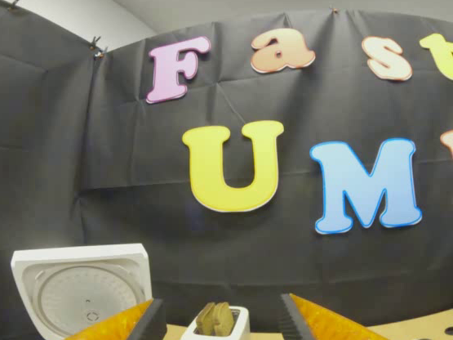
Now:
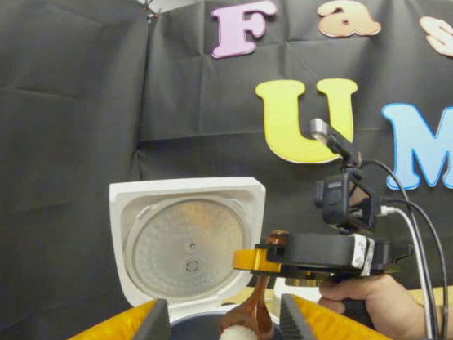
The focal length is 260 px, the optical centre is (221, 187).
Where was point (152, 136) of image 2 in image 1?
[91, 184]
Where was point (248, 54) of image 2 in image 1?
[179, 98]
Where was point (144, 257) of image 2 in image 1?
[50, 309]
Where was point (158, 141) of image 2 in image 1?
[97, 189]
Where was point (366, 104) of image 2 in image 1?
[294, 145]
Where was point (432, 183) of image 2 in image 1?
[367, 224]
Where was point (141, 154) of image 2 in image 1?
[83, 201]
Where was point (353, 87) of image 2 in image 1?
[280, 128]
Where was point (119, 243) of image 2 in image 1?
[27, 299]
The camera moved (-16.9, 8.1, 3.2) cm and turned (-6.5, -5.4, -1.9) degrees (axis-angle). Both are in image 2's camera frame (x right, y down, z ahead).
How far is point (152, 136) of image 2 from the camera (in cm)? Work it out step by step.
Match in image 1: (91, 184)
Lens distortion: too large to triangulate
Depth by eye ≈ 101.9 cm
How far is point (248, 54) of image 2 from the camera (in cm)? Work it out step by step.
Match in image 1: (179, 98)
Lens distortion: too large to triangulate
Depth by eye ≈ 88.0 cm
